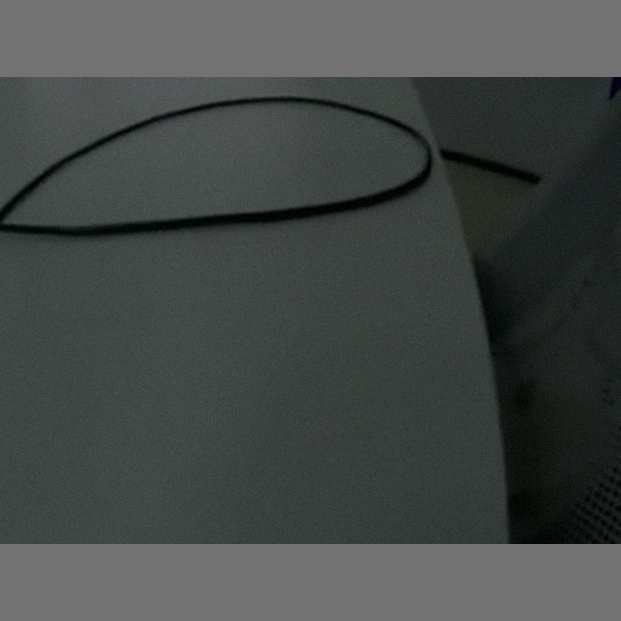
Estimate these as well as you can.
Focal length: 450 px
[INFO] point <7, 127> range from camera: 42.3 cm.
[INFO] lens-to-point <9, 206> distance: 26.8 cm.
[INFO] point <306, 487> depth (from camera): 14.3 cm.
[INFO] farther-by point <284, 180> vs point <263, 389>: 13.1 cm.
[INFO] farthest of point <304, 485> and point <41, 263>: Point <41, 263>.
